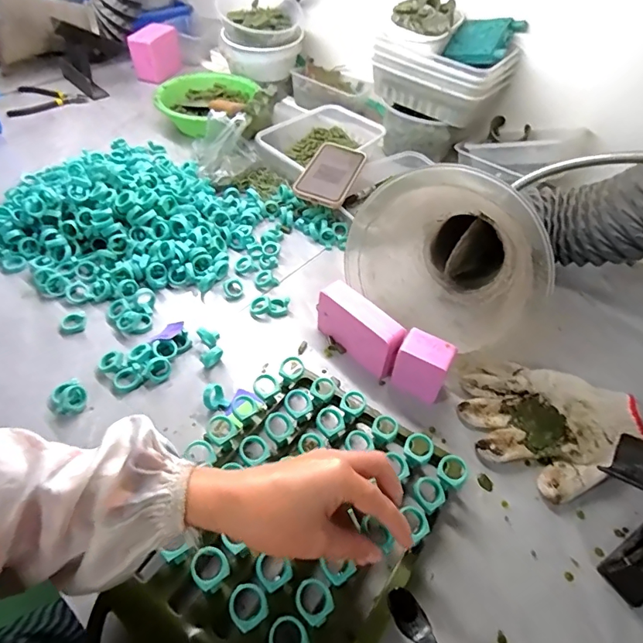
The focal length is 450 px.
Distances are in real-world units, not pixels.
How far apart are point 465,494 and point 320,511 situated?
210mm

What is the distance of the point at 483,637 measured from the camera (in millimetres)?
377

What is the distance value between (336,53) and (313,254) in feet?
1.917

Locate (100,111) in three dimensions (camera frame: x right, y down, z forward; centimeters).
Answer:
(-47.1, -44.6, 95.2)

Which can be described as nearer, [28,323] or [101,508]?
[101,508]

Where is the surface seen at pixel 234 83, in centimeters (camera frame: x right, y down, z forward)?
(-17.8, -48.8, 92.4)

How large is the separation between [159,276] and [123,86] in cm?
63.6

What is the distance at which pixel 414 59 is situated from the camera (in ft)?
2.399

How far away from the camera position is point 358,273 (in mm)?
552

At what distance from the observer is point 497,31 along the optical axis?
717mm

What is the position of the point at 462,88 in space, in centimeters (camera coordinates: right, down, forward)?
(22.2, -36.9, 72.0)

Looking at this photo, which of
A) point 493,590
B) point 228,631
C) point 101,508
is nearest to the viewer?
point 101,508

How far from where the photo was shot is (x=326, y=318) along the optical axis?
0.551m

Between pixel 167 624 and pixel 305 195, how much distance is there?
546mm

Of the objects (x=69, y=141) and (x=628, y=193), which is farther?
(x=69, y=141)

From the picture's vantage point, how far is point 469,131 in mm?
826

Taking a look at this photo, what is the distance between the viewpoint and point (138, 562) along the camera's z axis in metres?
0.296

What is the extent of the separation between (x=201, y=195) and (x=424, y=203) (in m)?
0.342

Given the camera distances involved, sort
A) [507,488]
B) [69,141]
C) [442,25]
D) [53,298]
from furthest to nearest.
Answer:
[69,141]
[442,25]
[53,298]
[507,488]

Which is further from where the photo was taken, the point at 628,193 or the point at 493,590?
the point at 628,193

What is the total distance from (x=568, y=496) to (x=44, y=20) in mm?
1281

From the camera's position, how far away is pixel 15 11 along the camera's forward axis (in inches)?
36.05

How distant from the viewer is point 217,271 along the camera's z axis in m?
0.618
